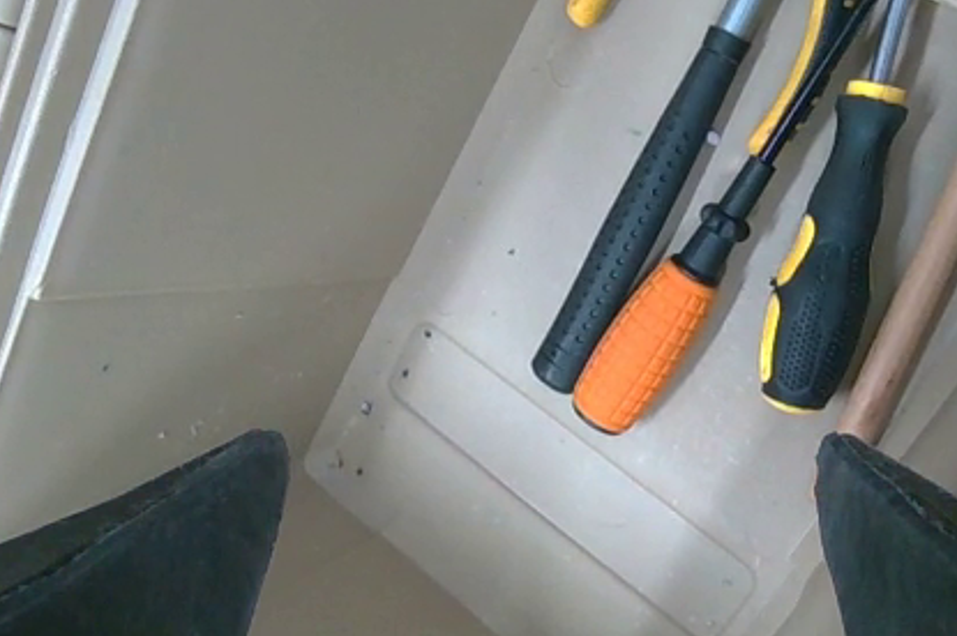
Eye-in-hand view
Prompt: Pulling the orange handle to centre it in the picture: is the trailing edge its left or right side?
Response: Right

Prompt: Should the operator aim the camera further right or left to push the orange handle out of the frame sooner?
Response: Left

